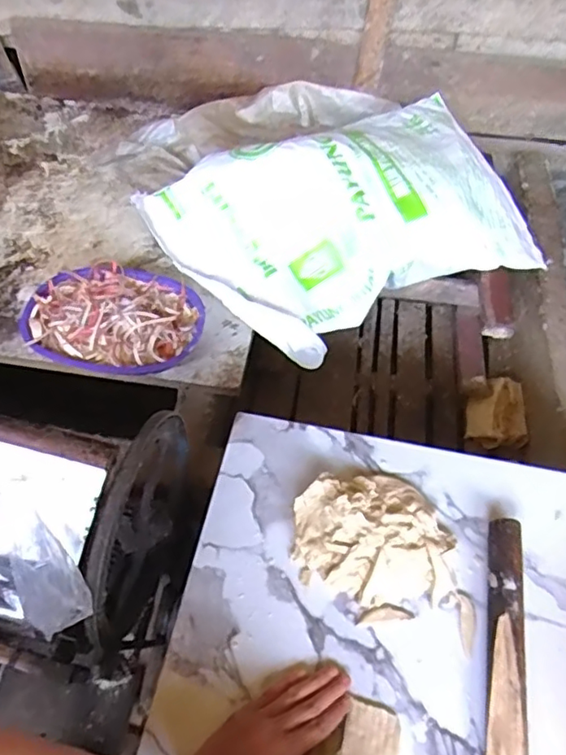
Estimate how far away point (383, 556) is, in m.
0.624
